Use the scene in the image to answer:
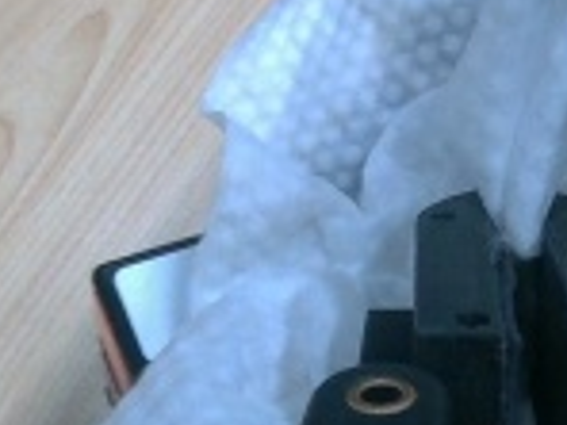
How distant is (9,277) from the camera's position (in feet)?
0.738

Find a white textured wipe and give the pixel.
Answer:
(388, 47)

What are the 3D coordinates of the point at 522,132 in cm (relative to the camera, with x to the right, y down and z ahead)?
(2.8, -0.9, 9.4)

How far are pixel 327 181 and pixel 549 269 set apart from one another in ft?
0.151

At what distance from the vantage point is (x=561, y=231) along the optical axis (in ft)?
0.296

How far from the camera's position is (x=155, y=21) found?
0.277m

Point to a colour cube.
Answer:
(136, 315)

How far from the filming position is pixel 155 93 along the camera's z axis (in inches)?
10.25

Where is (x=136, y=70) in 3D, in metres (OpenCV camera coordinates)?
(-0.043, -0.043, 0.265)

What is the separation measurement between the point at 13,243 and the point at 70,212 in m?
0.016

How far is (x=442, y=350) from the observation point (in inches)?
2.98

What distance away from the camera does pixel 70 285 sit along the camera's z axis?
22.3cm

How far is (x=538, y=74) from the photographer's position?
94 mm

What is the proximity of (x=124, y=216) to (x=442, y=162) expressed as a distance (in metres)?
0.145

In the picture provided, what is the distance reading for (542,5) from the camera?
9.5 cm

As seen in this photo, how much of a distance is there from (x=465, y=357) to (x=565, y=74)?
37 mm
